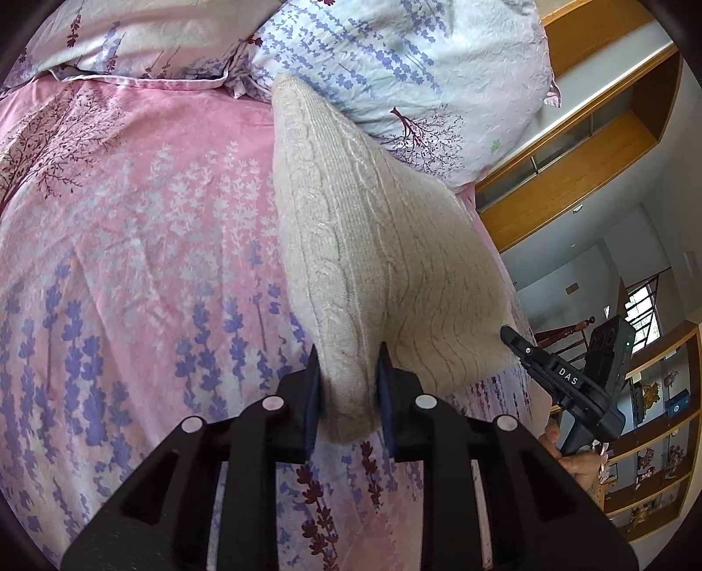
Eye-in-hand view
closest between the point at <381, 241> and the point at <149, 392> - the point at <149, 392>
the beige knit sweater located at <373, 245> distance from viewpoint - 11.6 centimeters
